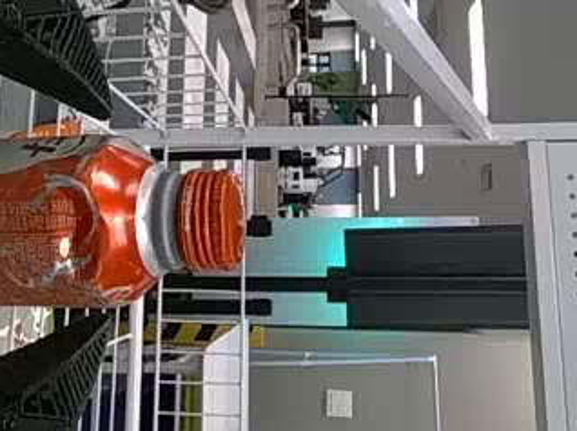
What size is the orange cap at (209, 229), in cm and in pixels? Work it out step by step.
True size ≈ 3.5 cm
Endpoints: (209, 169), (209, 268)
Size in the image = 268 - 169 = 99 px
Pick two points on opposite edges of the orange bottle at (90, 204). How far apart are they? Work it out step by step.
True size ≈ 6.2 cm
Endpoints: (89, 307), (92, 135)
Size in the image = √((92 - 89)² + (307 - 135)²) = 172 px
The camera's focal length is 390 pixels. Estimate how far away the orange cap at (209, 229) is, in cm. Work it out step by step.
Distance = focal length · true size / size in the image = 390 · 3.5 / 99 = 13.8 cm
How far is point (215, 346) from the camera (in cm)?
103.2
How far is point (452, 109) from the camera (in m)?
0.271
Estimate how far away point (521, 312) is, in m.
1.179
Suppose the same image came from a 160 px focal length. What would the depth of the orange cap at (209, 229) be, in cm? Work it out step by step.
Distance = focal length · true size / size in the image = 160 · 3.5 / 99 = 5.7 cm
